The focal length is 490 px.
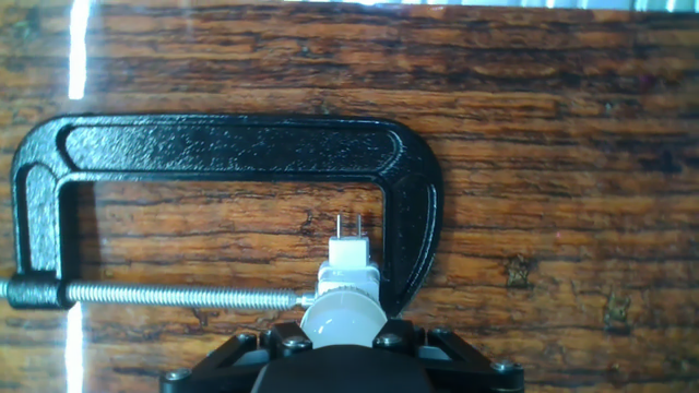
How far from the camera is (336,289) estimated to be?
0.256m

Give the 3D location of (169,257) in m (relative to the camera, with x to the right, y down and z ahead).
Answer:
(-0.133, 0.047, 0.359)

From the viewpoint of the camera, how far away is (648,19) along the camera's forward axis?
33.0cm

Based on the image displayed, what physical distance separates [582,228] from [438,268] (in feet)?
0.343

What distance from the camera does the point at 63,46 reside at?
341 millimetres

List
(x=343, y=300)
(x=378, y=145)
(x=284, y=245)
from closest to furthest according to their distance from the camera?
(x=343, y=300) → (x=378, y=145) → (x=284, y=245)

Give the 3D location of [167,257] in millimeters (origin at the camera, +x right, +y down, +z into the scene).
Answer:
(-134, 47, 359)

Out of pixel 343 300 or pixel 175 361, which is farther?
pixel 175 361

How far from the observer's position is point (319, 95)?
34.2 cm

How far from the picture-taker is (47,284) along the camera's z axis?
0.337 metres

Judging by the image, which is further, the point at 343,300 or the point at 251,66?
the point at 251,66

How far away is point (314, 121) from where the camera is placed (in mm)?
332

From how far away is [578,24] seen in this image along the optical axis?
331 mm

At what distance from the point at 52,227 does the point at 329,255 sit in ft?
0.625

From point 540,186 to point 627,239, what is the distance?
73 millimetres

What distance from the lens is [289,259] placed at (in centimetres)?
35.8

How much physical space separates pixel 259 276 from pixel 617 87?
0.924ft

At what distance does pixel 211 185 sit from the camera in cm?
35.1

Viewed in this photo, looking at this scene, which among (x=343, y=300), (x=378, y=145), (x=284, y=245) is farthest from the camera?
(x=284, y=245)

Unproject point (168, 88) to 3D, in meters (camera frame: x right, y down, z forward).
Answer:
(-0.127, -0.071, 0.343)

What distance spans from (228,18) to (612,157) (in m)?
0.280

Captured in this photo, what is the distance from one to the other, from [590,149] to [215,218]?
267 millimetres
